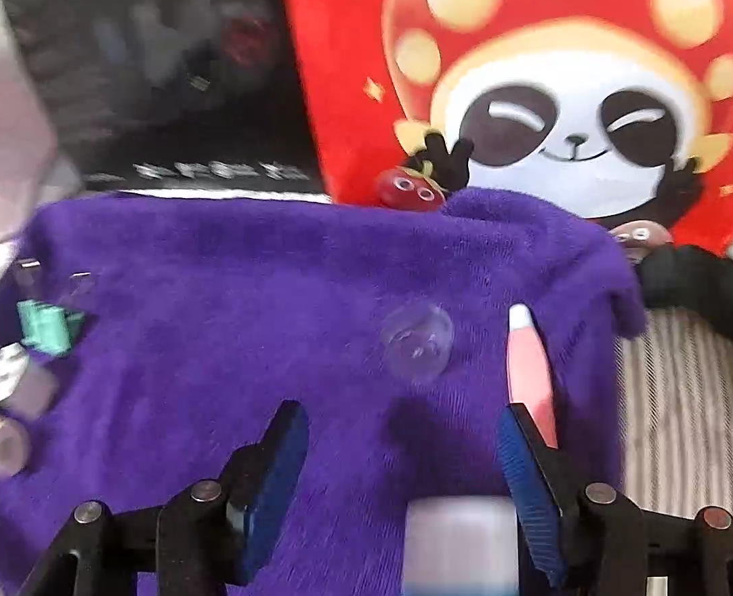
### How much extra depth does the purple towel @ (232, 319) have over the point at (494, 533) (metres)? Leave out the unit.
0.089

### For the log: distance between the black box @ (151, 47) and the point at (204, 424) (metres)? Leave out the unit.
0.187

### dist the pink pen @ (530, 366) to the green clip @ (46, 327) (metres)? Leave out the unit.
0.246

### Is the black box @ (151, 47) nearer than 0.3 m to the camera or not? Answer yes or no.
Yes.

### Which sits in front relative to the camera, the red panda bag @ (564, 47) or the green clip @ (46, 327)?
red panda bag

